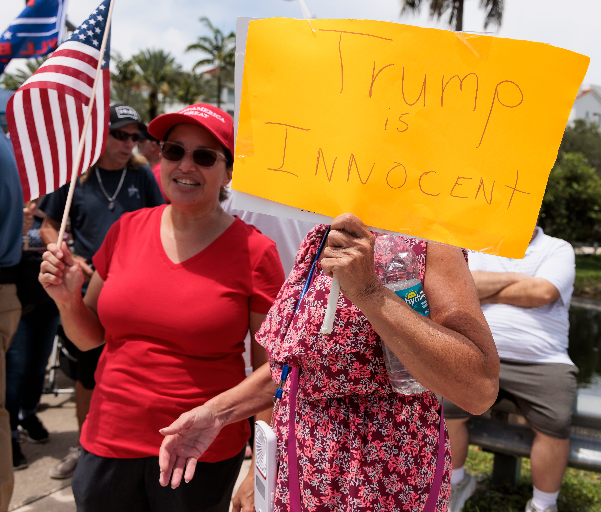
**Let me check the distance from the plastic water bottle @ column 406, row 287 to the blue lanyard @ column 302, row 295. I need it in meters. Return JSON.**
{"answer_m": 0.20}

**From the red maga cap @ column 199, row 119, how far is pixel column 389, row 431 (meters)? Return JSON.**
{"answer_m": 0.74}

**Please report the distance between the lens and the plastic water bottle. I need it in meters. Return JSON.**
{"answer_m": 1.19}

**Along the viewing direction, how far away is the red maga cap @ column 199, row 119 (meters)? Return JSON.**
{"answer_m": 1.59}

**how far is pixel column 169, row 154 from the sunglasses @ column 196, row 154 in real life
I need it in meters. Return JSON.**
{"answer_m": 0.06}

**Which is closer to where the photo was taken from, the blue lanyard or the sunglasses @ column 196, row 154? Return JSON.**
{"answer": "blue lanyard"}

